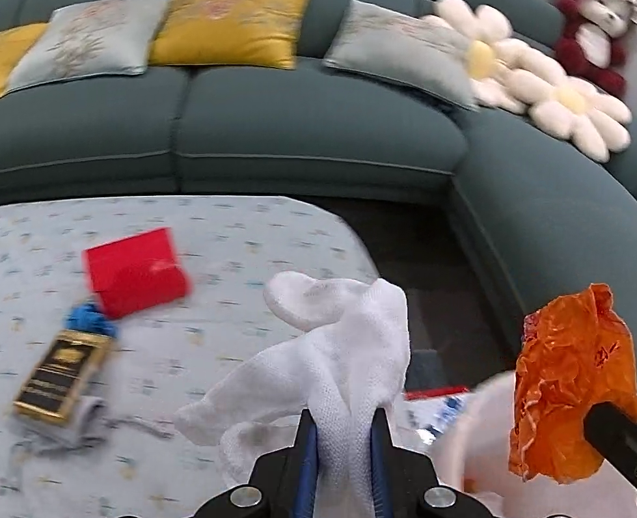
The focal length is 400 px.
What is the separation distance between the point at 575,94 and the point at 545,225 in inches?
35.76

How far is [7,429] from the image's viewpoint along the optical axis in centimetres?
23.7

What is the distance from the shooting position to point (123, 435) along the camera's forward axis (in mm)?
263

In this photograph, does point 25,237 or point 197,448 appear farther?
point 25,237

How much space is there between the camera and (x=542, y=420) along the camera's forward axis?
0.136 meters

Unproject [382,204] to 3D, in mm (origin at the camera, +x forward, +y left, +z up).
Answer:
(1323, -210, 186)

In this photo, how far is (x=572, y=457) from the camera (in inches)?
4.89

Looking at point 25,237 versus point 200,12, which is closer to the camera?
point 25,237

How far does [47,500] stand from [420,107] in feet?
3.522

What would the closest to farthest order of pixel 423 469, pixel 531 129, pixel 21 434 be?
pixel 423 469
pixel 21 434
pixel 531 129

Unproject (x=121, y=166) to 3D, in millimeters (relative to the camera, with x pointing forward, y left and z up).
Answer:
(797, 433, 216)

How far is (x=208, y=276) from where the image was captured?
0.398 meters

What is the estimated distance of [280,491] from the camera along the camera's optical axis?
73 mm

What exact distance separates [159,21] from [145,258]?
997 millimetres

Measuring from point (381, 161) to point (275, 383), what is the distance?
2.806ft

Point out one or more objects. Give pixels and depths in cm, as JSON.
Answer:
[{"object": "red packet", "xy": [136, 278], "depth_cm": 33.7}]

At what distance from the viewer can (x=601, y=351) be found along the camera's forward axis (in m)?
0.129

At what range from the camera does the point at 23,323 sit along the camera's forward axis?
314mm
